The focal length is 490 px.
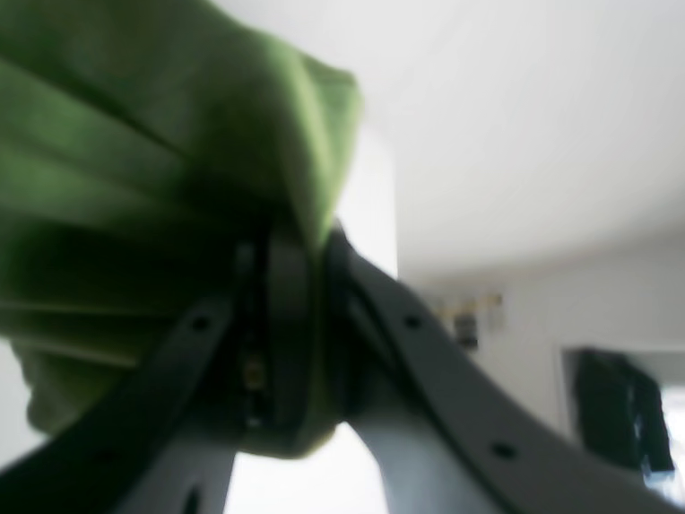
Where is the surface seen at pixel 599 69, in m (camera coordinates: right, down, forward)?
(0.359, -0.262, 0.726)

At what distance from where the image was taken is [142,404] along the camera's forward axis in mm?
65

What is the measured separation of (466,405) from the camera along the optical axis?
67 millimetres

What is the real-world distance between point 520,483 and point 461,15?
65.8 cm

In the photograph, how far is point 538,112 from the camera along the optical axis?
80.5cm

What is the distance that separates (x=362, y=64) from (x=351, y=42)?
42mm

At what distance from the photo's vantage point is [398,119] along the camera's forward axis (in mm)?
794

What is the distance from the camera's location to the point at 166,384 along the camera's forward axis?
0.070 metres

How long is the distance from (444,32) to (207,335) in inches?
25.53

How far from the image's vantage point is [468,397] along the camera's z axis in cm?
6.8

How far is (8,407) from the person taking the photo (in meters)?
0.398

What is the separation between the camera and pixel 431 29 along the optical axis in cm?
63.2

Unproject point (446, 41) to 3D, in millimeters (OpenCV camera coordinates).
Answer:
(131, -276, 653)

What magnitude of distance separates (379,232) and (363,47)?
248 millimetres

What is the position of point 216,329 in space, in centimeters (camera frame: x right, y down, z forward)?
(-2.2, 1.3, 8.4)

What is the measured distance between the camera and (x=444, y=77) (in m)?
0.712
